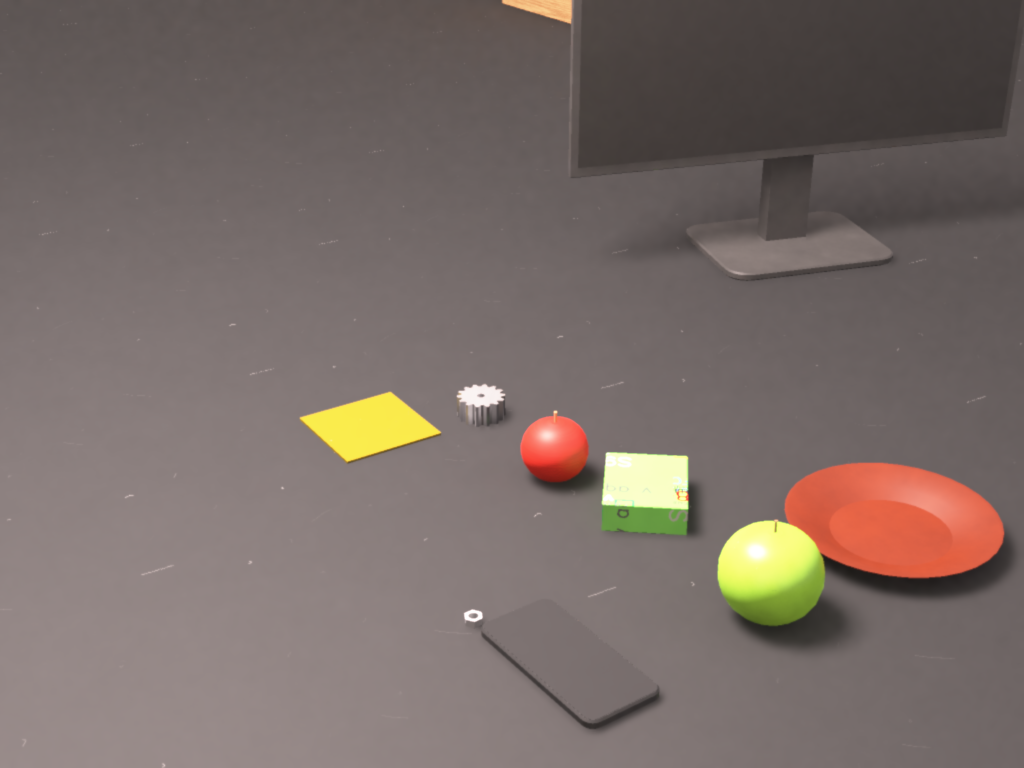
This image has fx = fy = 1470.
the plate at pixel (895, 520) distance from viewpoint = 4.2 feet
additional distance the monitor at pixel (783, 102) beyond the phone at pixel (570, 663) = 2.2 feet
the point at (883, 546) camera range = 4.0 feet
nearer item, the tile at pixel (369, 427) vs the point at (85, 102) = the tile at pixel (369, 427)
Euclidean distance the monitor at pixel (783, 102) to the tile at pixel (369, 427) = 2.2 feet
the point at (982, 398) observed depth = 4.9 feet
